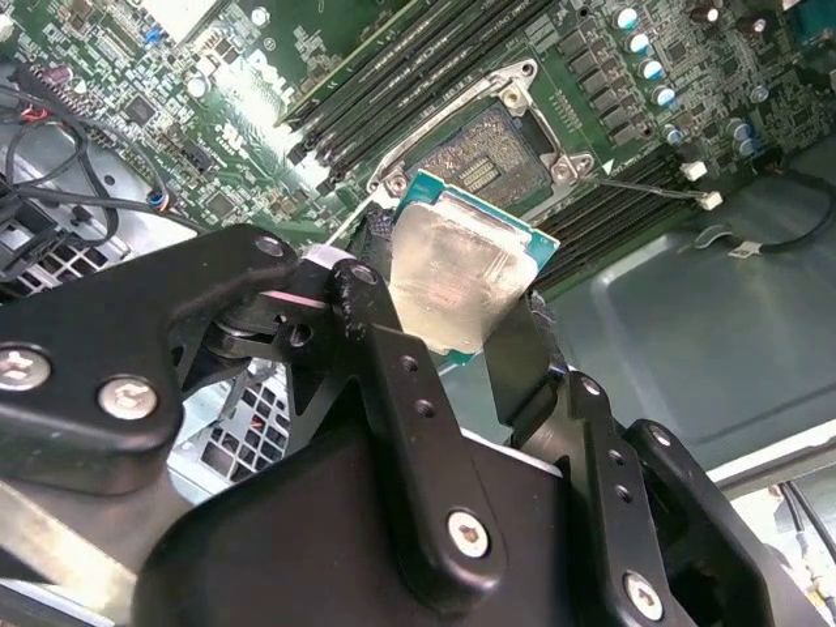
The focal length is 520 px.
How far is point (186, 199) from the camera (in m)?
0.28
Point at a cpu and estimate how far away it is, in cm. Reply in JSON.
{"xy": [457, 268], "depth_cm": 14.3}
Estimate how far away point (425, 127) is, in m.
0.26
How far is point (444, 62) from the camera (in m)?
0.24
